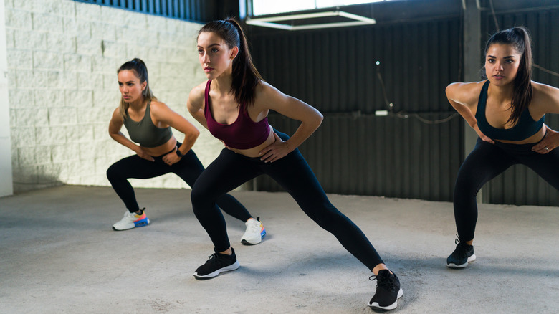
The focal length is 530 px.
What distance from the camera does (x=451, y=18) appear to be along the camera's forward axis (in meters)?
5.79

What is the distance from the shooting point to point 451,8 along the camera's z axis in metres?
5.77

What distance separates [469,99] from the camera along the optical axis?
297 centimetres

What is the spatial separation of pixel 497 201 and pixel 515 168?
398 mm

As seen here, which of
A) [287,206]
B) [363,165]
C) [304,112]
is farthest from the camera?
[363,165]

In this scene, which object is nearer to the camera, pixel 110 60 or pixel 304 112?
pixel 304 112

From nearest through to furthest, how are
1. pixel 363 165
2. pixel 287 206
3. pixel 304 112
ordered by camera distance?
1. pixel 304 112
2. pixel 287 206
3. pixel 363 165

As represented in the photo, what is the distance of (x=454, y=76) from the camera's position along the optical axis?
5828mm

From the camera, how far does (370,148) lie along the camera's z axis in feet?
20.8

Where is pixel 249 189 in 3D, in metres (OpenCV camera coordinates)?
(-0.41, 0.44, 7.16)

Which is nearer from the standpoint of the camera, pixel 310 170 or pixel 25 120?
pixel 310 170

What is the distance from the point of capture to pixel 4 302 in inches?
104

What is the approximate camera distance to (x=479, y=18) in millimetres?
5527

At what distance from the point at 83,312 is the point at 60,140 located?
4517 mm

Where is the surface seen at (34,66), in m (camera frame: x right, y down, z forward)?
(-2.86, -1.06, 6.19)

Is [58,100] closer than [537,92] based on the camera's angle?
No

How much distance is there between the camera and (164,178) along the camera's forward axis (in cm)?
758

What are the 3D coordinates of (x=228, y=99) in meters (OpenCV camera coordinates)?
(-0.25, -0.28, 2.61)

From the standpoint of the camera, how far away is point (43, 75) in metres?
6.27

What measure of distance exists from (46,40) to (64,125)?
1.03 metres

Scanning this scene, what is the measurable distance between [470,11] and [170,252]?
4.02 m

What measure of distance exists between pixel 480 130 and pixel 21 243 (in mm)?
3254

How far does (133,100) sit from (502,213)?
3372mm
